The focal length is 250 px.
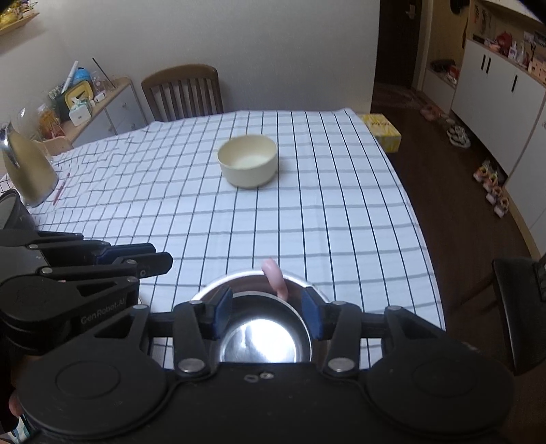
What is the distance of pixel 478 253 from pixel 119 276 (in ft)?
5.415

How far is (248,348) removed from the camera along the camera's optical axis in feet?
0.852

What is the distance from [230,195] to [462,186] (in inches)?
70.00

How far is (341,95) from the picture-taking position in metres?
1.178

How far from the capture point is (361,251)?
37.0 cm

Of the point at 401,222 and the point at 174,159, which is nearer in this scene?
the point at 401,222

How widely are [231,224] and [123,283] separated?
0.308m

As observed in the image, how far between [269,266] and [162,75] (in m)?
1.243

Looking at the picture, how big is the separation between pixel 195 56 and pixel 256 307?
4.099 feet

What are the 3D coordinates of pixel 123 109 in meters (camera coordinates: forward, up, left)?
(1.029, 0.628, 0.739)

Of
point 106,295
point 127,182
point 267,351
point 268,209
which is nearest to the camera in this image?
point 106,295

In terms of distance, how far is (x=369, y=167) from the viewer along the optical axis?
482 mm

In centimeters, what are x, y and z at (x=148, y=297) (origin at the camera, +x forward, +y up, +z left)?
(35.2, -10.0, 18.4)

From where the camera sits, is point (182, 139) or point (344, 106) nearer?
point (182, 139)

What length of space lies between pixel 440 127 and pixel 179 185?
8.097 feet

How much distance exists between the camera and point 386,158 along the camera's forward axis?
1.627 ft

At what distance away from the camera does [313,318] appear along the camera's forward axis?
4.00 inches

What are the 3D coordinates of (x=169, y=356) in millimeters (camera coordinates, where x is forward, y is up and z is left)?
(293, -166, 132)

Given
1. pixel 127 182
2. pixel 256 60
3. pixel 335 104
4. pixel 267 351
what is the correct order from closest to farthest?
pixel 267 351, pixel 127 182, pixel 256 60, pixel 335 104

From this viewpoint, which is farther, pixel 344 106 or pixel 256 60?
pixel 344 106

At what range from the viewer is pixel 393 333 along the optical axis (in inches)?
2.76

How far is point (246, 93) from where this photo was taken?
1.184 m

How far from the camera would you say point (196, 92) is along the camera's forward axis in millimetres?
1127
